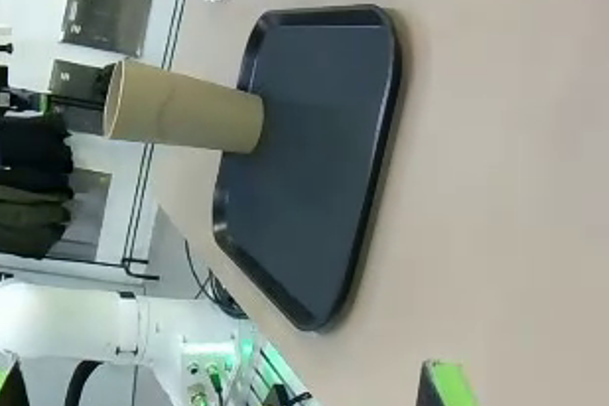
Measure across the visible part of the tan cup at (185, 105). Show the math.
True size ≈ 7.1 cm
Edges: (176, 144), (193, 77)
Size in pixels = √((193 - 176)² + (144 - 77)²) = 69 px
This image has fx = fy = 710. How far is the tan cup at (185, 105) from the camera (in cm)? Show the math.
Depth = focal length × true size / size in pixels = 710 × 7.1 / 69 = 73.1 cm
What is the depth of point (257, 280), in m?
0.67
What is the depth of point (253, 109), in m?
0.75
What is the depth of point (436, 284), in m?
0.43
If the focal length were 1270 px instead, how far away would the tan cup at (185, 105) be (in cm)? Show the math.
Depth = focal length × true size / size in pixels = 1270 × 7.1 / 69 = 130.7 cm
